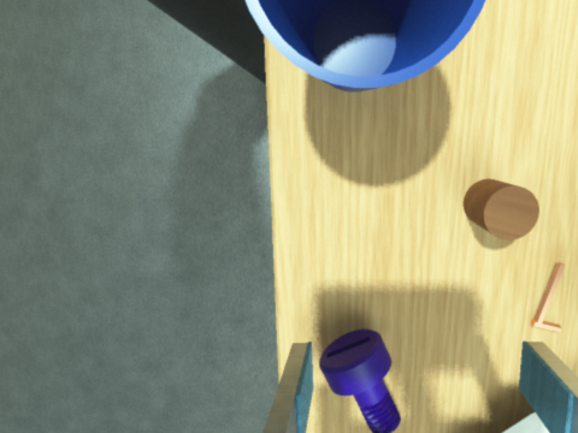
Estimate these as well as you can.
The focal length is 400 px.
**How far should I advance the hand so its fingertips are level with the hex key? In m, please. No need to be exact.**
0.10 m

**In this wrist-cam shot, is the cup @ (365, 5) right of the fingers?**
Nope

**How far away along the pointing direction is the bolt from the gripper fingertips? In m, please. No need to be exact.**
0.07 m

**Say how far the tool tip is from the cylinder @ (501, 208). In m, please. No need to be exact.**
0.09 m

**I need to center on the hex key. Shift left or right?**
Right

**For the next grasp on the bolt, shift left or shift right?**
Left

